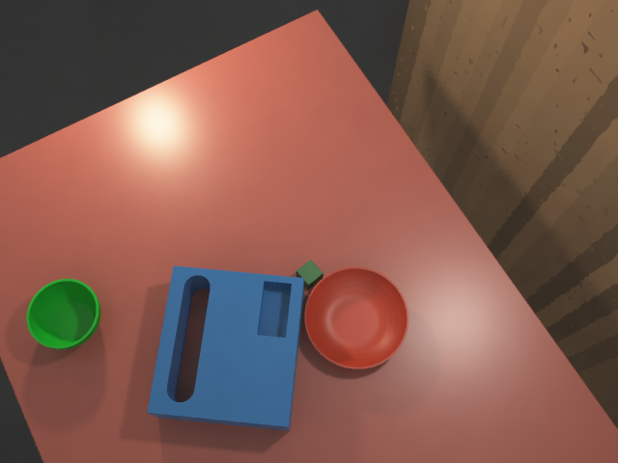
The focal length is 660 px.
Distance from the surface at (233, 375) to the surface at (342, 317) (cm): 20
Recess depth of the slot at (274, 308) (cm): 3
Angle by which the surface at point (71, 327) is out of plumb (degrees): 90
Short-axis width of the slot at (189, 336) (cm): 4
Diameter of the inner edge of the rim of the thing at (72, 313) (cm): 10
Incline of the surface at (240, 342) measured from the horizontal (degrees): 0
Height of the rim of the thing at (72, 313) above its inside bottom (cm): 5
